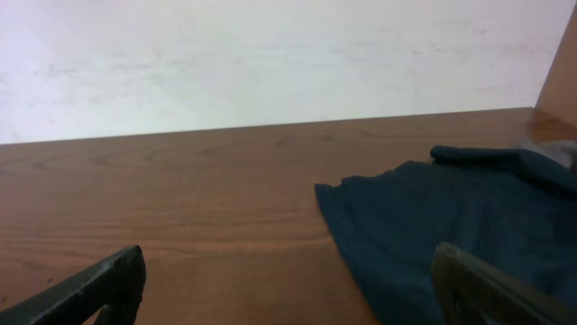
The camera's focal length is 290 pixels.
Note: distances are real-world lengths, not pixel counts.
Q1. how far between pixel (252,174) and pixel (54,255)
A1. 10.4 in

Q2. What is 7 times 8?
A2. 56

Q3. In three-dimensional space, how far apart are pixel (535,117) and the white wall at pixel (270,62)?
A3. 20.9 in

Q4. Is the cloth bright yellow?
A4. No, it's dark blue.

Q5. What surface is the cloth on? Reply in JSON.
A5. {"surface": "brown wooden table"}

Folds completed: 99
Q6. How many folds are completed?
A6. 99 folds

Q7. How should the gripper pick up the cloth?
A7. Pinch a raised fold or edge, then lift gently.

